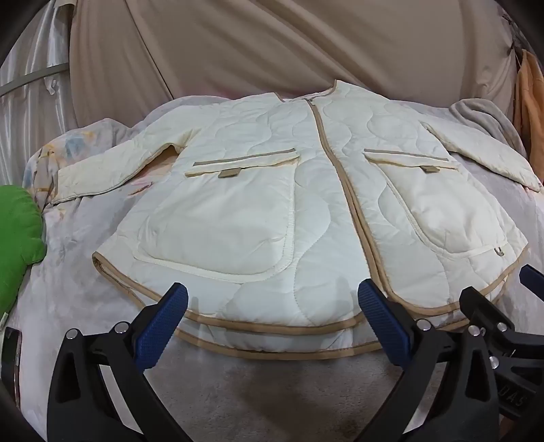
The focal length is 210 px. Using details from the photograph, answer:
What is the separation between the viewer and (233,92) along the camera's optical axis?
526 millimetres

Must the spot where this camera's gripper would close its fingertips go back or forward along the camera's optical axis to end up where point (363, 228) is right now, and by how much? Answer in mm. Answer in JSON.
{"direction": "forward", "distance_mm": 43}

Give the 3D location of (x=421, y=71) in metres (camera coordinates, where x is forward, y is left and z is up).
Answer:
(0.382, -0.454, 0.455)

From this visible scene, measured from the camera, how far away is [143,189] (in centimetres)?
31.2

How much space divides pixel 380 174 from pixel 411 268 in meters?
0.14

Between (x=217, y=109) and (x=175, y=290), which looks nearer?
(x=175, y=290)

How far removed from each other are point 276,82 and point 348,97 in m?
0.21

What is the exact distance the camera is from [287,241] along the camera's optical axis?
0.558 ft

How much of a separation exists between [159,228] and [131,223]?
5.2cm

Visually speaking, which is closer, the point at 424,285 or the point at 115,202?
the point at 424,285

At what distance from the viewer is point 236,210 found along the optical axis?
200 mm

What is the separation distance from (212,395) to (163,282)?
0.10 metres

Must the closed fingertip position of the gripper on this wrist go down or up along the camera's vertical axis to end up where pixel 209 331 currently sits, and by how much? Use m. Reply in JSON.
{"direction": "down", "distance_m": 0.041}

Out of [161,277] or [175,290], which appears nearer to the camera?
[175,290]

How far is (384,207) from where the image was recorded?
188mm

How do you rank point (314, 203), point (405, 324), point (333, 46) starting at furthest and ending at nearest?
point (333, 46) → point (314, 203) → point (405, 324)

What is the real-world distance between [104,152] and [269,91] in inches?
20.26

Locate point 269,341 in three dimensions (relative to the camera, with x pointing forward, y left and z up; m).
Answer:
(0.118, 0.001, -0.076)

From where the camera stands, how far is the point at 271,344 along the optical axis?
11.7 centimetres

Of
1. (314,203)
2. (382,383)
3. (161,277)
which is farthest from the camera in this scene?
(314,203)

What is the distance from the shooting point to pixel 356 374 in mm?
100

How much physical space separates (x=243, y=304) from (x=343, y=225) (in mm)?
108

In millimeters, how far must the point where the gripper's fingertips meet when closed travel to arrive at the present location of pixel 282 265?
25

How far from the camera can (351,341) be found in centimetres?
11.2

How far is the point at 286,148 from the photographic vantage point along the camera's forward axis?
306mm

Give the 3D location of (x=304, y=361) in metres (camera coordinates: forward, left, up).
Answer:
(0.114, -0.022, -0.092)

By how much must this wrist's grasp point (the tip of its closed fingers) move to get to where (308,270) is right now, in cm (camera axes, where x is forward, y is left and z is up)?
(1.9, -2.7, -0.1)
